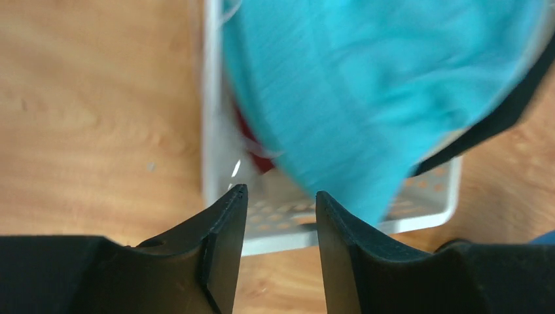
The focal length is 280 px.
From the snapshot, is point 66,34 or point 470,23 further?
point 66,34

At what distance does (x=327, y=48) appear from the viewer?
0.542 ft

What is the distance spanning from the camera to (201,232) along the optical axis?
0.280 feet

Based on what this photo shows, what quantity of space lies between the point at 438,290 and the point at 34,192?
0.812ft

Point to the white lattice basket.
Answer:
[216,130]

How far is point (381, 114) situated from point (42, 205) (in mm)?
236

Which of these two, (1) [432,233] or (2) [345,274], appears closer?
(2) [345,274]

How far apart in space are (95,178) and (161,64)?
0.326ft

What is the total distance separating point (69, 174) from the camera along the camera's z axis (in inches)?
7.88

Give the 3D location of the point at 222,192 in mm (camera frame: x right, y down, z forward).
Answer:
(-51, 28, 241)

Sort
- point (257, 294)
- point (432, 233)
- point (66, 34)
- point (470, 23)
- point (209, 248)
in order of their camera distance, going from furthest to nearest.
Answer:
point (432, 233), point (257, 294), point (66, 34), point (470, 23), point (209, 248)

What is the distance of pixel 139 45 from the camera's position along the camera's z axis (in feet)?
0.69

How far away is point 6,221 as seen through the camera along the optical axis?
7.44 inches

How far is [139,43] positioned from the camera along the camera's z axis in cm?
20.9

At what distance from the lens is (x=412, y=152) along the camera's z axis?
167 millimetres

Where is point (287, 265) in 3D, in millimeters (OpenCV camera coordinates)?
(5, 105, 280)

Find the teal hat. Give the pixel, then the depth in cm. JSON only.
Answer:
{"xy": [367, 85], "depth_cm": 16.7}

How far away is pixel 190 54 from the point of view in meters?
0.22

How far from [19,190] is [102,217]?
0.173ft
